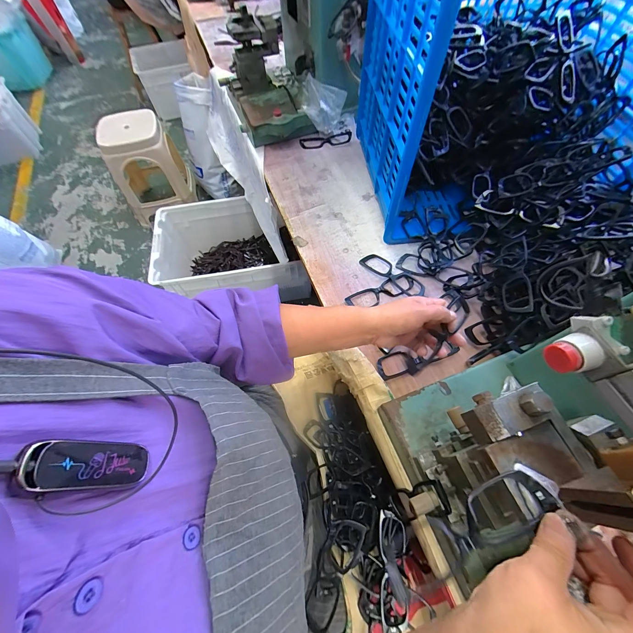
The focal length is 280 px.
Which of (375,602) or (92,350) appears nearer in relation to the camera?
(92,350)

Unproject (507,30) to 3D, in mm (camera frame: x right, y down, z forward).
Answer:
(349, -523, 513)

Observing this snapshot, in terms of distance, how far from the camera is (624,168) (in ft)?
1.69

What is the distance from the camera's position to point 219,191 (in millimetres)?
1666

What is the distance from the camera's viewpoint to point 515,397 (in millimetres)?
254

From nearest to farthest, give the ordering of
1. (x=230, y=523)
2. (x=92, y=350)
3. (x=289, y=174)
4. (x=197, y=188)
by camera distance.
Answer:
(x=92, y=350) → (x=230, y=523) → (x=289, y=174) → (x=197, y=188)

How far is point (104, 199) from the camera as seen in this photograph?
67.84 inches

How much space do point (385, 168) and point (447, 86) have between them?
162mm

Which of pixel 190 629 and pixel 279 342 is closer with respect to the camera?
pixel 190 629

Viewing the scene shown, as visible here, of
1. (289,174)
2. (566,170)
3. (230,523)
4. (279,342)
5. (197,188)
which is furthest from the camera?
(197,188)

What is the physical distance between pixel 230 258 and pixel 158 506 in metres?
1.29

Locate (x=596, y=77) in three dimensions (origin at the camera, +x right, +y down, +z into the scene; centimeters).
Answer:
(51.0, -43.5, 51.0)

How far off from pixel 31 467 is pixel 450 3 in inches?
19.83

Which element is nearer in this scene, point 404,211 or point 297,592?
point 297,592

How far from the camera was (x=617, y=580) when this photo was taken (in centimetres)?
17.8

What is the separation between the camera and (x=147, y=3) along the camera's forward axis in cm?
168.2

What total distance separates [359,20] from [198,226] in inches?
41.36

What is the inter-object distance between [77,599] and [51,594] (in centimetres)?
1.6

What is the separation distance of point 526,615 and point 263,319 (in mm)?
317

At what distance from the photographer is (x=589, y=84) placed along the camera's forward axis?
50.8 cm

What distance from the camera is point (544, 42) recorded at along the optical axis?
0.50 m

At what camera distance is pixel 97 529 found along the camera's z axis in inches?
6.25

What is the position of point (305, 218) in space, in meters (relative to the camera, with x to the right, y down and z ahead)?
(-0.025, -0.225, 0.639)
